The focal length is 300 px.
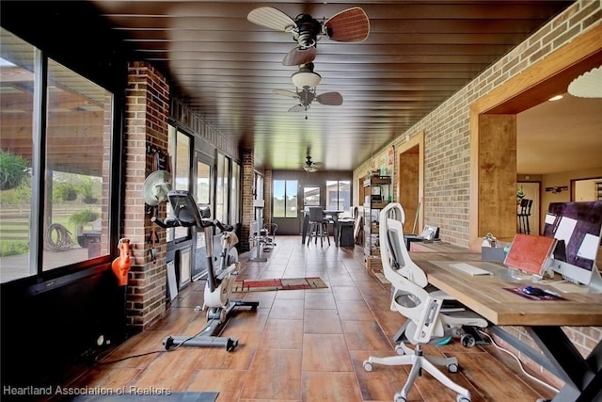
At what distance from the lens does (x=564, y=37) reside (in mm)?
1973

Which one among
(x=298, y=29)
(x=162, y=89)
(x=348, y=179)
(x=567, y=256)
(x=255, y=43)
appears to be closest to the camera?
(x=567, y=256)

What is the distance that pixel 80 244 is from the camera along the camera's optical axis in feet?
7.68

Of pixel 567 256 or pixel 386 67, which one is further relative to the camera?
pixel 386 67

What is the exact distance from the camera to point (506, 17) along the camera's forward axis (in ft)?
6.72

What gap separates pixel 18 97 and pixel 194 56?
1337mm

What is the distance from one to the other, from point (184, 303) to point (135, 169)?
1.68 metres

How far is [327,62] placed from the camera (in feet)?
9.07

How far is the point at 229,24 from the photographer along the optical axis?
2.19 meters

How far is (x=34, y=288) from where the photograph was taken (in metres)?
1.82

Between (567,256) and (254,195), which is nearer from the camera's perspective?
(567,256)

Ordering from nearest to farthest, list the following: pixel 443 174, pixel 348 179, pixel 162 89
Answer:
pixel 162 89, pixel 443 174, pixel 348 179

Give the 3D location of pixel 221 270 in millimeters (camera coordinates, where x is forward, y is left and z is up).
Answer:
(3020, 801, -701)

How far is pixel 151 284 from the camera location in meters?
2.86

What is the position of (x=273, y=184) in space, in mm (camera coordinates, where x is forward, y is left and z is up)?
(11969, 1108, 676)

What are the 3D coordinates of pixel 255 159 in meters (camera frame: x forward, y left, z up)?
(8.88, 1.35, 1.23)

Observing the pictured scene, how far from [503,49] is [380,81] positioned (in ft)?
3.55

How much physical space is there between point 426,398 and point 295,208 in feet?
33.8

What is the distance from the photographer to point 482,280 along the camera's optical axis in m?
1.60

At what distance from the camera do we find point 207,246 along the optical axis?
2.66 m

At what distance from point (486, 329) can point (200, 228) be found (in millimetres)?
2722

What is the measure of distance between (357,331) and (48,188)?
106 inches

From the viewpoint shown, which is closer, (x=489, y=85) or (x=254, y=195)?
(x=489, y=85)
